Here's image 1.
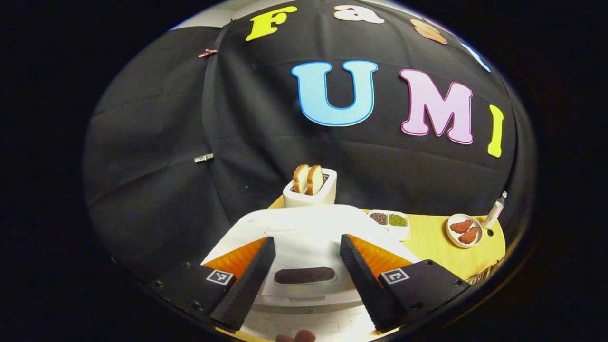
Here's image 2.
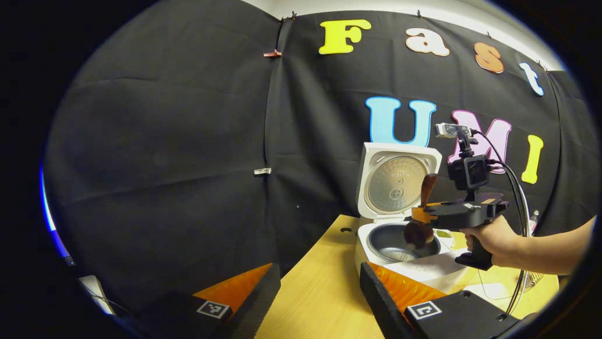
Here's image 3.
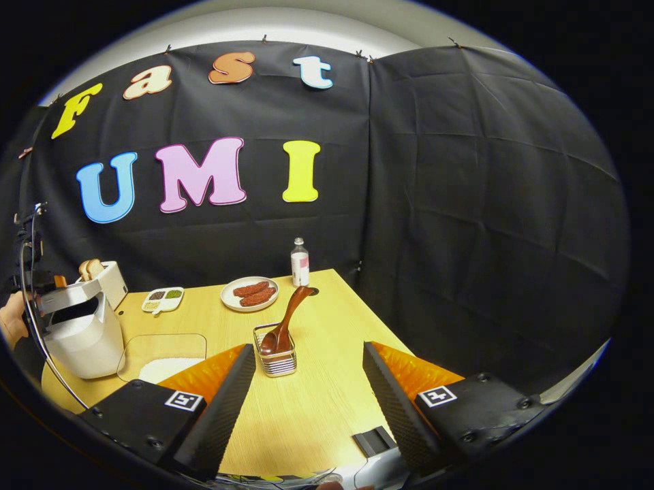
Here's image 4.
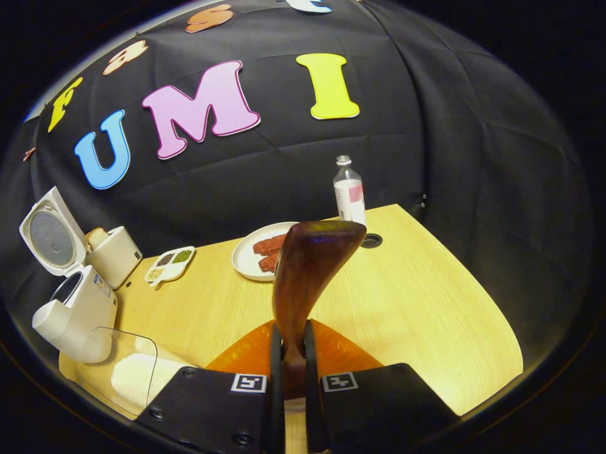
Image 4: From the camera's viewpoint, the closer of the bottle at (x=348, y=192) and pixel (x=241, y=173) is the bottle at (x=348, y=192).
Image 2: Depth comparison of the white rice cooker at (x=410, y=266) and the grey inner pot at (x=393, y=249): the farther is the grey inner pot.
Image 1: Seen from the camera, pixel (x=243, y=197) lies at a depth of 0.809m.
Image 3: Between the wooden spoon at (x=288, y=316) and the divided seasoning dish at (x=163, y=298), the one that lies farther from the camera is the divided seasoning dish.
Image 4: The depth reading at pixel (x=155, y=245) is 0.649m.
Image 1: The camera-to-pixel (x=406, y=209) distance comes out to 0.544m.
